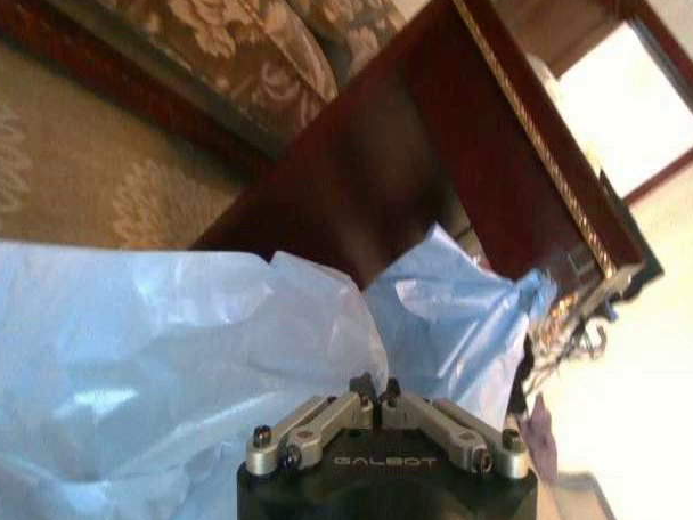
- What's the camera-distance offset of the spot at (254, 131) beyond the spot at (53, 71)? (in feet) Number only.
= 0.8
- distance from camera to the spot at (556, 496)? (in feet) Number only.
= 7.2
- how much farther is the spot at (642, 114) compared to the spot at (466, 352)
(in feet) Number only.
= 5.9
